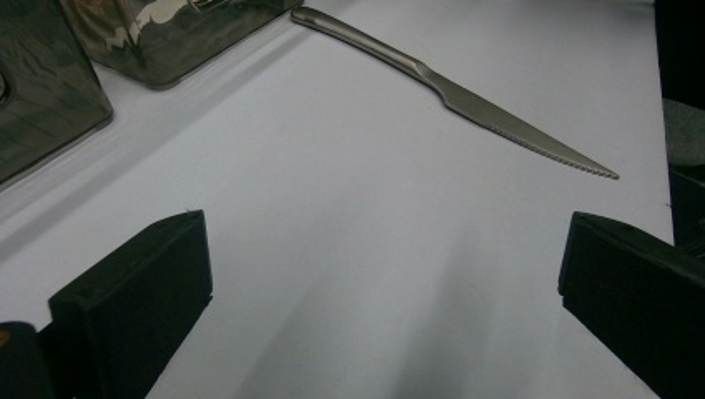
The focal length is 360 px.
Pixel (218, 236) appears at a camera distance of 5.7in.
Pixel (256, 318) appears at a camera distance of 5.0in.
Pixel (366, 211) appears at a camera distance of 6.3in.
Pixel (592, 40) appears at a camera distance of 11.2in.
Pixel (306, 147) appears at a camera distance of 7.2in.
